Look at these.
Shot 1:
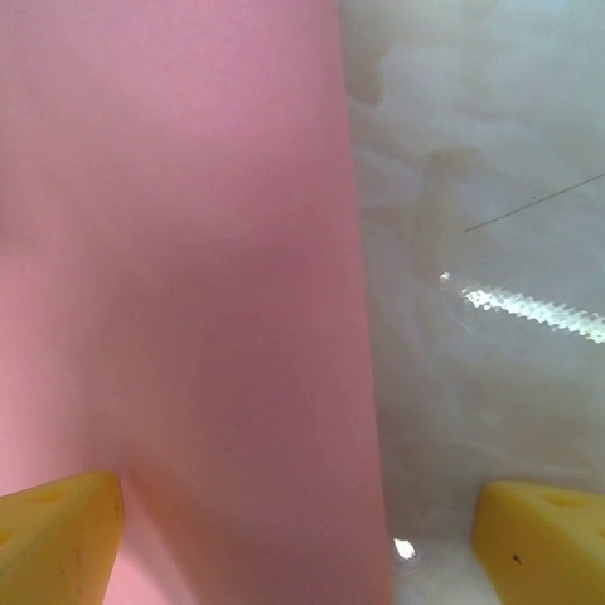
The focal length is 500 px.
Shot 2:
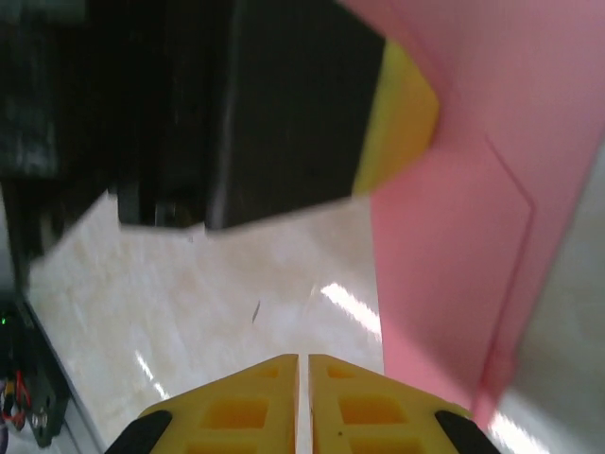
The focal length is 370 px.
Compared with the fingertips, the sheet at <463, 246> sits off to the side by 4.7 centimeters right.
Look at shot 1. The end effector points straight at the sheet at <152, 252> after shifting 2.6 centimeters left and 4.5 centimeters up.
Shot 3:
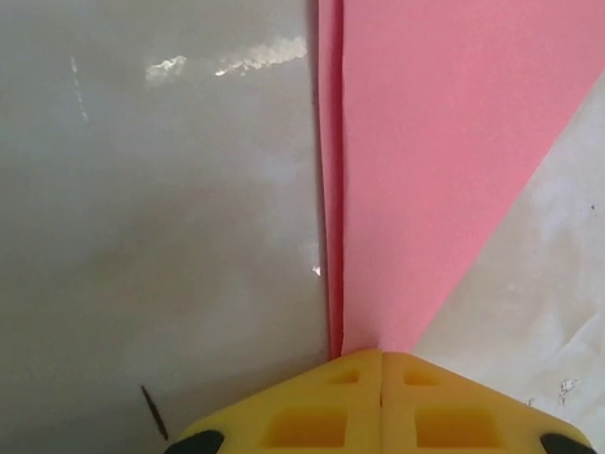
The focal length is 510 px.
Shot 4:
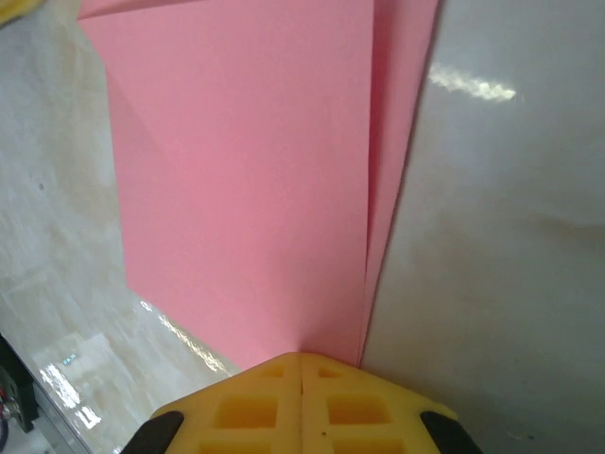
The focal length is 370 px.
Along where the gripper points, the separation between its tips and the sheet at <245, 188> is 0.9 centimeters.
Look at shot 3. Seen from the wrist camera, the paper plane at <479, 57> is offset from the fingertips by 1.8 centimeters right.
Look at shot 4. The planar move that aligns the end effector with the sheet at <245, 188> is 1.3 centimeters left and 4.5 centimeters up.
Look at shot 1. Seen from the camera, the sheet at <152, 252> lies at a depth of 8.3 centimeters.
